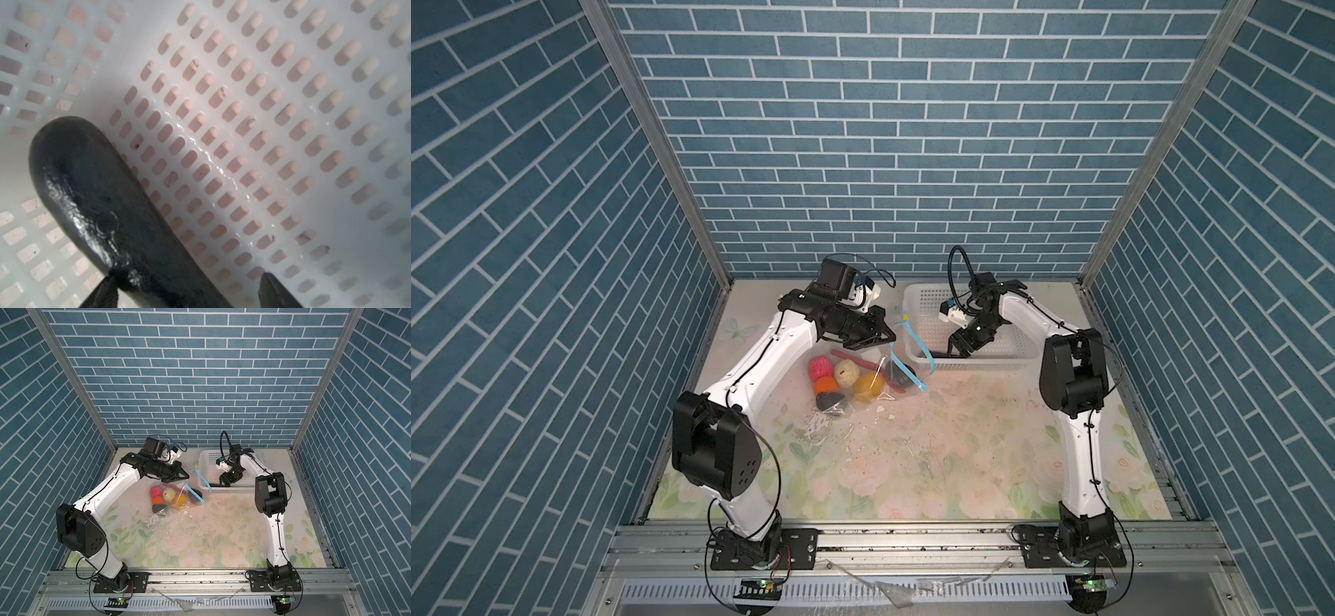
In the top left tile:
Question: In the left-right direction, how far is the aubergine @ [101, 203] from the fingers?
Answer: Looks like 3.6 cm left.

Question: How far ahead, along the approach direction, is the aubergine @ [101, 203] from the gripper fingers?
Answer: Roughly 1.6 cm.

